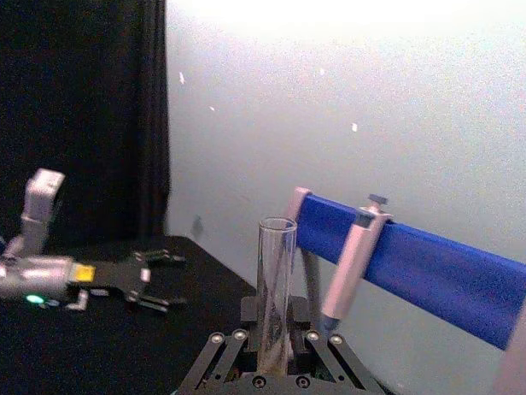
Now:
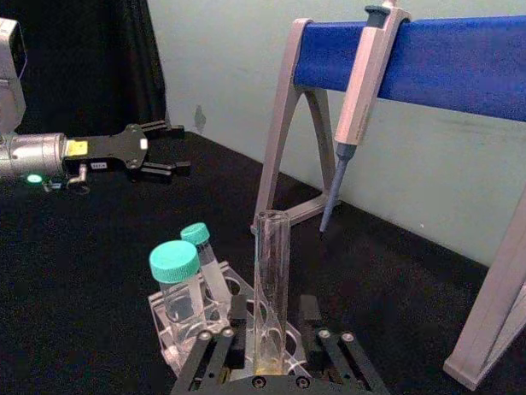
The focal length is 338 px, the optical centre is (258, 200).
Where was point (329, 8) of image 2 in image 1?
[326, 172]
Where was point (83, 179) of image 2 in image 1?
[82, 307]
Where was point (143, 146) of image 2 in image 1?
[144, 277]
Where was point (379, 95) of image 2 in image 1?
[365, 277]
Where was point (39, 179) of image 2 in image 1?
[40, 300]
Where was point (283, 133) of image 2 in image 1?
hidden
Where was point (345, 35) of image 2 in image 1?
[339, 215]
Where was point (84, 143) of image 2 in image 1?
[90, 268]
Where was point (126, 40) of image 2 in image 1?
[143, 148]
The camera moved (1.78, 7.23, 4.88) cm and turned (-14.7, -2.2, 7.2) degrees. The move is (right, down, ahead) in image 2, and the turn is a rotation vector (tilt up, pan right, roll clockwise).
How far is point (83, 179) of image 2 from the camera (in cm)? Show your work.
In image 1: (82, 307)
Lens distortion: small
Without the rotation = (82, 307) rotated by (14.7, 2.2, -7.2) degrees = (115, 235)
Disparity in y = 235 − 179 = 56 px
Pixels from centre = 235 − 200 = 35 px
Depth = (focal length × move down − pixels from centre × move ahead) / disparity = (338 × 7.23 − 35 × 4.88) / 56 = (2443.74 − 170.8) / 56 = 2272.94 / 56 = 40.6 cm
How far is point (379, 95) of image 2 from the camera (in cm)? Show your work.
In image 1: (365, 277)
Lens distortion: small
Without the rotation = (365, 277) rotated by (14.7, 2.2, -7.2) degrees = (381, 175)
Disparity in y = 175 − 95 = 80 px
Pixels from centre = 175 − 200 = -25 px
Depth = (focal length × move down − pixels from centre × move ahead) / disparity = (338 × 7.23 − (-25) × 4.88) / 80 = (2443.74 − (-122)) / 80 = 2565.74 / 80 = 32.1 cm
